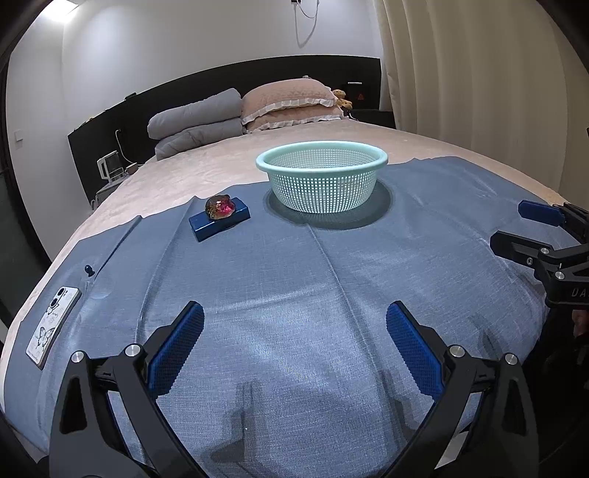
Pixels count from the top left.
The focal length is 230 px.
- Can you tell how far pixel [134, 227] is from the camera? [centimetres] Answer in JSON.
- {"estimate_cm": 39.2}
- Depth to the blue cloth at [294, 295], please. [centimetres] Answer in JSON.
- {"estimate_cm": 21.0}
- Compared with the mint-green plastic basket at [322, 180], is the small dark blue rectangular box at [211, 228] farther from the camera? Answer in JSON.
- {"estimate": true}
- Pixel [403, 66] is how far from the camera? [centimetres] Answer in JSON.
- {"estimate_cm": 115.9}
